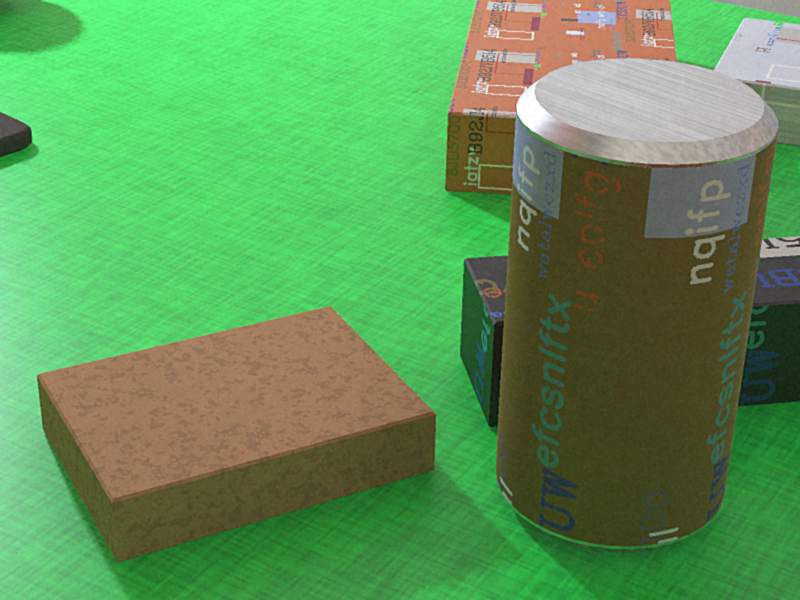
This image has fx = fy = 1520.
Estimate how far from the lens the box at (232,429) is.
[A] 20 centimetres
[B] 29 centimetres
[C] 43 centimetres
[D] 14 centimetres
[C] 43 centimetres
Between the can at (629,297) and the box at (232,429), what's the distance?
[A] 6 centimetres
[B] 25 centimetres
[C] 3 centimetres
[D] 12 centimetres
[D] 12 centimetres
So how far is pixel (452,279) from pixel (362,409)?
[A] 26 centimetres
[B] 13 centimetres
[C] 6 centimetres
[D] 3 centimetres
[B] 13 centimetres
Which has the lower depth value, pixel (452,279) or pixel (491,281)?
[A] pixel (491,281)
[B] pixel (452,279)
[A] pixel (491,281)
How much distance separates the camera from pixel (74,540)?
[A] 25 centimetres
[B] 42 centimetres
[B] 42 centimetres
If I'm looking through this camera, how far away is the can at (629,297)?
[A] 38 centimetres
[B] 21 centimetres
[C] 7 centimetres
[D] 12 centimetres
[A] 38 centimetres
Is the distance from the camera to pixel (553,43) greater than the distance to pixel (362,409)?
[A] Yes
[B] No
[A] Yes
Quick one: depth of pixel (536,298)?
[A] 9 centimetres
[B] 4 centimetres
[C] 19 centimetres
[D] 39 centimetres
[D] 39 centimetres
